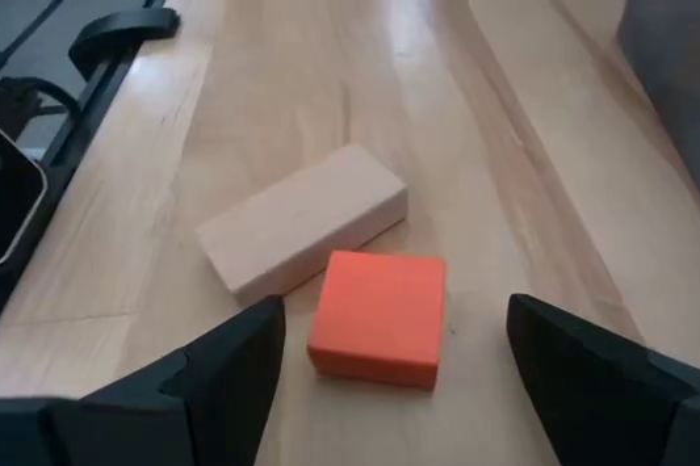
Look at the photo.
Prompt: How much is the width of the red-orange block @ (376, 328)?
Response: 3.1 centimetres

